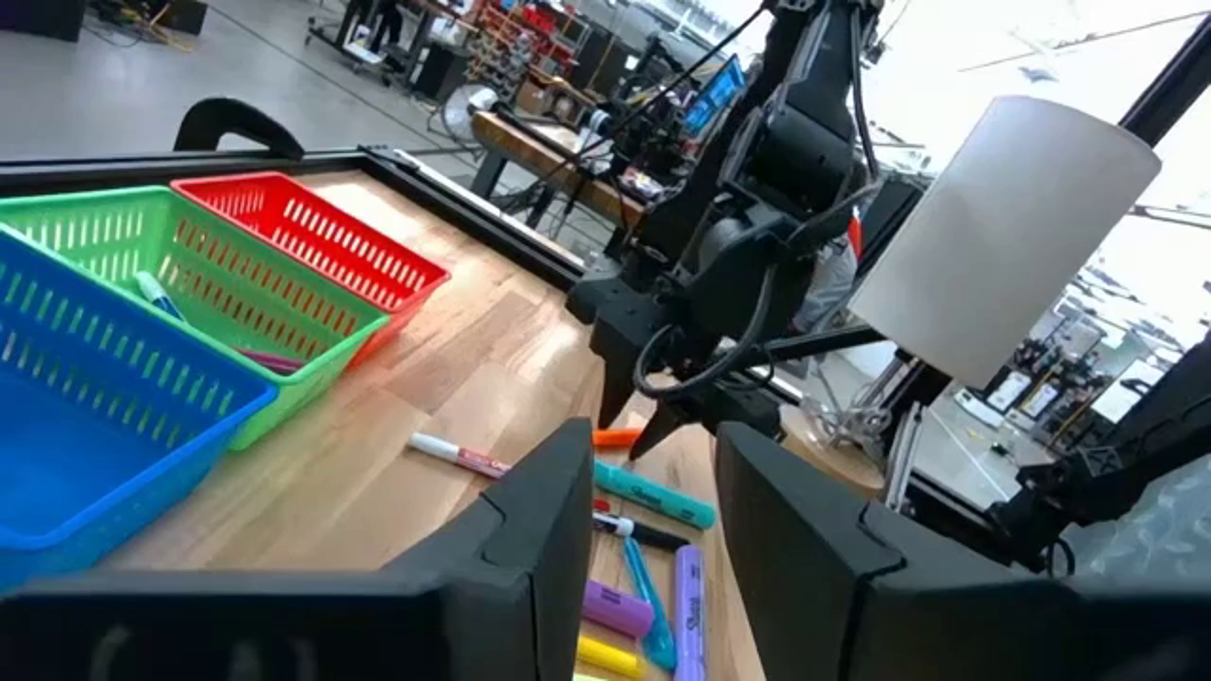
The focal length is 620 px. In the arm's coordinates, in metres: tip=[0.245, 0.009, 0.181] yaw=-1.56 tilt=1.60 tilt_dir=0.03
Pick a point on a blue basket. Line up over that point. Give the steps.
Blue basket: pixel (127, 403)
Going straight down, the gripper lands: below the picture
Error right in the picture ≈ -0.165 m
Error up in the picture ≈ 0.148 m
Picture right, in the arm's axes = (cos(yaw), sin(yaw)) = (cos(-1.56), sin(-1.56)) = (0.011, -1.000)
Picture up, in the arm's axes = (-sin(yaw), cos(yaw)) = (1.000, 0.011)
Move = error right · picture right + error up · picture up = -0.165 · (0.011, -1.000) + 0.148 · (1.000, 0.011) = (0.146, 0.167) m
Target = tip + move = (0.245, 0.009) + (0.146, 0.167) = (0.391, 0.176) m
Distance to move = √(0.146² + 0.167²) = 0.222 m
Lined up to begin with (within 0.02 m)? 0.222 ≥ 0.02, so no
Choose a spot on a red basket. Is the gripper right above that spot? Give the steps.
Red basket: pixel (258, 199)
Going straight down, the gripper lands: below the picture
Error right in the picture ≈ -0.239 m
Error up in the picture ≈ 0.356 m
Picture right, in the arm's axes = (cos(yaw), sin(yaw)) = (cos(-1.56), sin(-1.56)) = (0.011, -1.000)
Picture up, in the arm's axes = (-sin(yaw), cos(yaw)) = (1.000, 0.011)
Move = error right · picture right + error up · picture up = -0.239 · (0.011, -1.000) + 0.356 · (1.000, 0.011) = (0.353, 0.243) m
Target = tip + move = (0.245, 0.009) + (0.353, 0.243) = (0.598, 0.252) m
Distance to move = √(0.353² + 0.243²) = 0.429 m
Lined up (within 0.02 m)? 0.429 ≥ 0.02, so no
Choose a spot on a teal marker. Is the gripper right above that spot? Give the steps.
Teal marker: pixel (615, 481)
Going straight down, the gripper lands: below the picture
Error right in the picture ≈ 0.083 m
Error up in the picture ≈ 0.289 m
Picture right, in the arm's axes = (cos(yaw), sin(yaw)) = (cos(-1.56), sin(-1.56)) = (0.011, -1.000)
Picture up, in the arm's axes = (-sin(yaw), cos(yaw)) = (1.000, 0.011)
Move = error right · picture right + error up · picture up = 0.083 · (0.011, -1.000) + 0.289 · (1.000, 0.011) = (0.290, -0.080) m
Target = tip + move = (0.245, 0.009) + (0.290, -0.080) = (0.535, -0.071) m
Distance to move = √(0.290² + (-0.080)²) = 0.301 m
Lined up (within 0.02 m)? 0.301 ≥ 0.02, so no
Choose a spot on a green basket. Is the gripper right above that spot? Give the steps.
Green basket: pixel (258, 303)
Going straight down, the gripper lands: below the picture
Error right in the picture ≈ -0.173 m
Error up in the picture ≈ 0.258 m
Picture right, in the arm's axes = (cos(yaw), sin(yaw)) = (cos(-1.56), sin(-1.56)) = (0.011, -1.000)
Picture up, in the arm's axes = (-sin(yaw), cos(yaw)) = (1.000, 0.011)
Move = error right · picture right + error up · picture up = -0.173 · (0.011, -1.000) + 0.258 · (1.000, 0.011) = (0.256, 0.176) m
Target = tip + move = (0.245, 0.009) + (0.256, 0.176) = (0.501, 0.185) m
Distance to move = √(0.256² + 0.176²) = 0.311 m
Lined up (within 0.02 m)? 0.311 ≥ 0.02, so no
